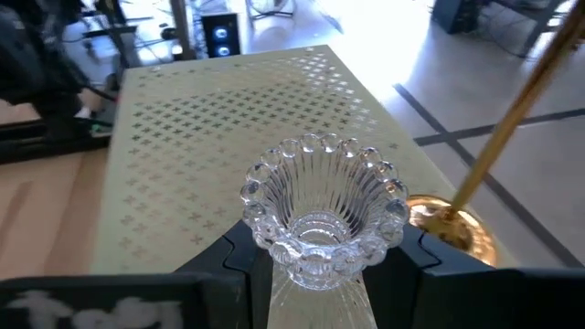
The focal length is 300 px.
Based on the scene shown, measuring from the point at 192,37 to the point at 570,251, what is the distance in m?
1.92

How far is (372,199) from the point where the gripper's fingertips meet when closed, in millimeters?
29

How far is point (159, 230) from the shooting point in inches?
6.91

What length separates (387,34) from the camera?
2827mm

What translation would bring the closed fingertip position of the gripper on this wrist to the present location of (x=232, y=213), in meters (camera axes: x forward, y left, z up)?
(0.076, 0.047, -0.013)

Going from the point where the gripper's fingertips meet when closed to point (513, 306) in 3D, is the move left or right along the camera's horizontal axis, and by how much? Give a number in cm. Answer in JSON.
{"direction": "right", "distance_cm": 2.0}

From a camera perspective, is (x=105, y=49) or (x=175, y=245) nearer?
(x=175, y=245)

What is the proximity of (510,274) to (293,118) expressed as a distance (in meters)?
0.22

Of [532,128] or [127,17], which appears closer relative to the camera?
[532,128]

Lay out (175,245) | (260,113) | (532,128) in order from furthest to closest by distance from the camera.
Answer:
(532,128) > (260,113) > (175,245)

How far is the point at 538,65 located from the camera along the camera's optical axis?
0.306ft

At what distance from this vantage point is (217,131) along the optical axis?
0.791 ft

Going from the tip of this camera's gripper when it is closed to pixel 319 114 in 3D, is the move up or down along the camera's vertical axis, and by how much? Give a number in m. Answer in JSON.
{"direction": "up", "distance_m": 0.061}

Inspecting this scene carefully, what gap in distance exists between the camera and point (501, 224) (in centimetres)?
132.8

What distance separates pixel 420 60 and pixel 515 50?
0.91m

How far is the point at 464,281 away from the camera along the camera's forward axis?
0.166 ft

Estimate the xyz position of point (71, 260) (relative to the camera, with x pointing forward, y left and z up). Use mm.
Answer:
(321, 239, -106)

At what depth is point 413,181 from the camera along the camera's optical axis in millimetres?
205

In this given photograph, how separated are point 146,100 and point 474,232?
0.27m

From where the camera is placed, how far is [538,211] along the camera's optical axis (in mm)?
1379

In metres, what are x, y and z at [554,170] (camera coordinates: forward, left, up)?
(1.564, -1.398, -0.040)

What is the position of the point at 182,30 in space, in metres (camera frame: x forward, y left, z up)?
(1.317, 0.484, 0.589)

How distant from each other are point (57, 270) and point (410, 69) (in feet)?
8.18

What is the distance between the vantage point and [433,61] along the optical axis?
2.44 meters

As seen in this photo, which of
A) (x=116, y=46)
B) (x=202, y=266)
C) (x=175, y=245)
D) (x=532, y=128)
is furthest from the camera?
(x=116, y=46)

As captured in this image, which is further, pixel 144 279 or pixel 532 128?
pixel 532 128

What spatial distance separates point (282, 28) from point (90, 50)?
1.67 metres
